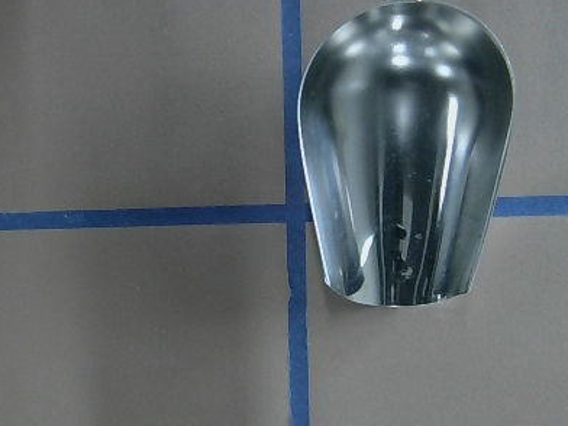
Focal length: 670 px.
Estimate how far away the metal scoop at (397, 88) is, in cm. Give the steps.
Actual span ≈ 9.4 cm
Endpoints: (300, 88), (512, 88)
Apparent span = 512 − 300 = 212 px
Depth = focal length × actual span / apparent span = 670 × 9.4 / 212 = 29.7 cm
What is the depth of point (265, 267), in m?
0.358
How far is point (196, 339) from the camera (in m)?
0.362
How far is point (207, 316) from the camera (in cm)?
36.2
